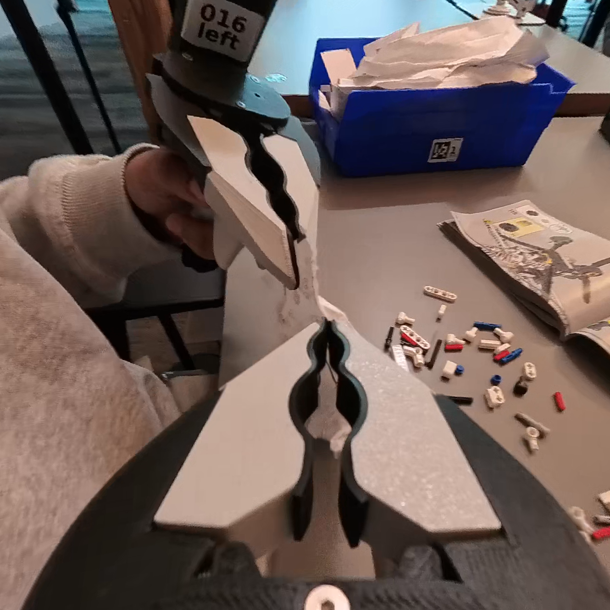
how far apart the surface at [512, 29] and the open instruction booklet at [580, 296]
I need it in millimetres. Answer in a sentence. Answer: The straight-line distance between the surface at [512, 29] and the open instruction booklet at [580, 296] is 361 mm.
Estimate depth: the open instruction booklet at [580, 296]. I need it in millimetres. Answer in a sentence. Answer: The open instruction booklet at [580, 296] sits 322 mm from the camera.
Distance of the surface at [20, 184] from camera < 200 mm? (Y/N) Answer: N
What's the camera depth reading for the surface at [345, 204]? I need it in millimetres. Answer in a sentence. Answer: The surface at [345, 204] lies at roughly 475 mm from the camera.
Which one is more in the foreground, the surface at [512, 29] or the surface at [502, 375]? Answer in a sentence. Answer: Between the surface at [512, 29] and the surface at [502, 375], the lens is nearest to the surface at [502, 375].
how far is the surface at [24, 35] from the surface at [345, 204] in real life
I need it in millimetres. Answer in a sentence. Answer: The real-world distance between the surface at [345, 204] and the surface at [24, 35] is approximately 433 mm.
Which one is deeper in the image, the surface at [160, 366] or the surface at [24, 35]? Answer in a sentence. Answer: Looking at the surface at [24, 35] and the surface at [160, 366], the one further back is the surface at [160, 366].
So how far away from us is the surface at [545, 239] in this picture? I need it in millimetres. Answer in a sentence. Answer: The camera sees the surface at [545, 239] at a depth of 389 mm.
